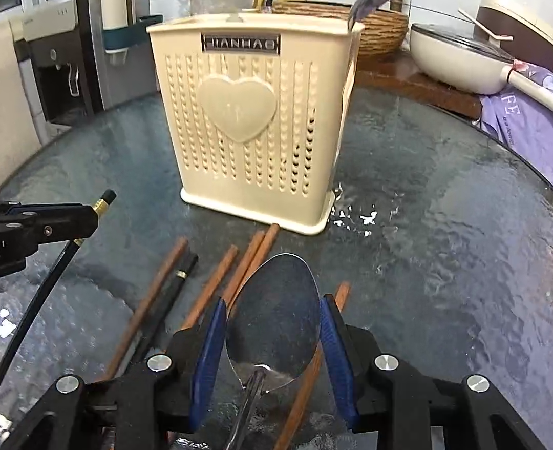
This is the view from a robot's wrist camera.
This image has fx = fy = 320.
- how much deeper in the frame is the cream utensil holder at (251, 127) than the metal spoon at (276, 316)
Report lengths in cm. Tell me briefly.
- 8.8 cm farther.
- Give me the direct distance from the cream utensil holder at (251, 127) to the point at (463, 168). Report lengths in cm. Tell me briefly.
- Around 29.0 cm.
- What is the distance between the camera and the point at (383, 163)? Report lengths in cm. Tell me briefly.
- About 34.1 cm from the camera.
